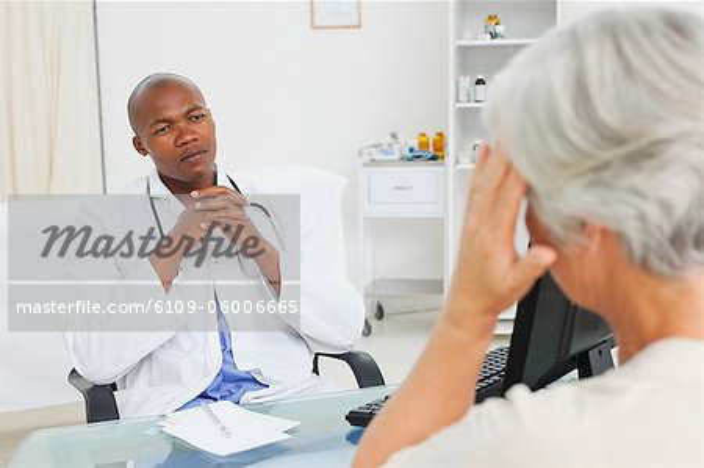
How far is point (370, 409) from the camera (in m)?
1.72
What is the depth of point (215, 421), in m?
1.71
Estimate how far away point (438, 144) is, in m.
5.10
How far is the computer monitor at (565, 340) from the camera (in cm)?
130.0
